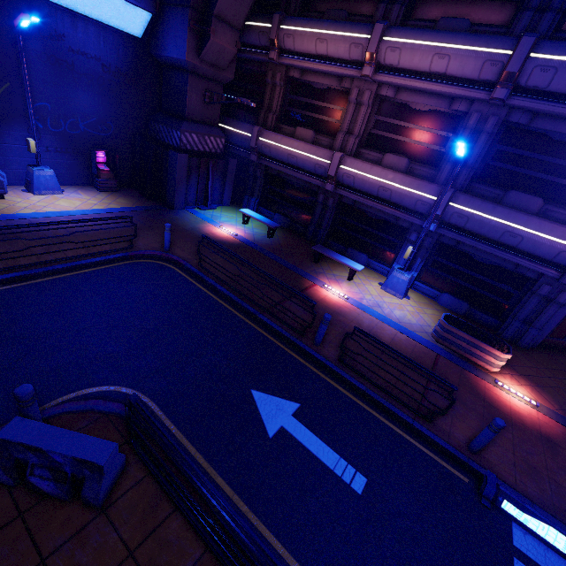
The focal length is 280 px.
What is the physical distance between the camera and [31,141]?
11453 millimetres

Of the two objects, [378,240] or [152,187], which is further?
[152,187]

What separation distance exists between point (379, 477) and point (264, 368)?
11.0 ft

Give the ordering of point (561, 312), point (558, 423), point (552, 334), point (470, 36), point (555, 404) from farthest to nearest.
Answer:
point (552, 334) > point (561, 312) > point (470, 36) > point (555, 404) > point (558, 423)

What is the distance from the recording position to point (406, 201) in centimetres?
1190

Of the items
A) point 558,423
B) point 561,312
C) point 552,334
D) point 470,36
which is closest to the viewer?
point 558,423

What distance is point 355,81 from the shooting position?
12477 mm

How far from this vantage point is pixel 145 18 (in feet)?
41.1

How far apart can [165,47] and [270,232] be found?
9.45 meters

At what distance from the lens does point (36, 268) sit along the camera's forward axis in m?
8.09

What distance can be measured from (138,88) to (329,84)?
955 cm

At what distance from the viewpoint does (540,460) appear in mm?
6766

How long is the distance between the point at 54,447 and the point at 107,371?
2.47 meters

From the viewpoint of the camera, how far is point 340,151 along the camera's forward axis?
1341cm

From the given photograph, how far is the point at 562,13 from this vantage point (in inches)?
343

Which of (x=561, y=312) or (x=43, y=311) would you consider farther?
(x=561, y=312)

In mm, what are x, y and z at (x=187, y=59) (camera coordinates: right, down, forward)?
(-4168, -9789, 12406)

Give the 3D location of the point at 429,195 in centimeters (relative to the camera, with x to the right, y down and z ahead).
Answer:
(585, -352, 1130)

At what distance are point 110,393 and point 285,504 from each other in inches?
155

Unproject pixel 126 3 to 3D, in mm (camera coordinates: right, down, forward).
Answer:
(-6446, -11560, 11688)

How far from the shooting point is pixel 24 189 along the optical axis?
1222 cm

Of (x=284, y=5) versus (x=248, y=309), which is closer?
(x=248, y=309)

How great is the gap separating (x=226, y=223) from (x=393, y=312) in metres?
9.38
